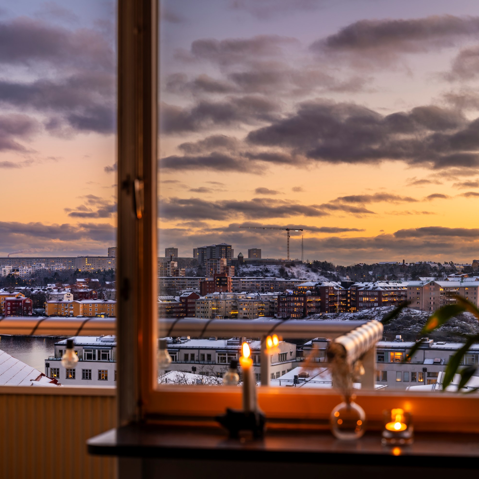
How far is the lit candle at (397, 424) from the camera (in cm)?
231.0
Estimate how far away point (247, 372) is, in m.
2.369
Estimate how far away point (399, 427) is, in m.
2.281
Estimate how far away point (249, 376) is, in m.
2.369
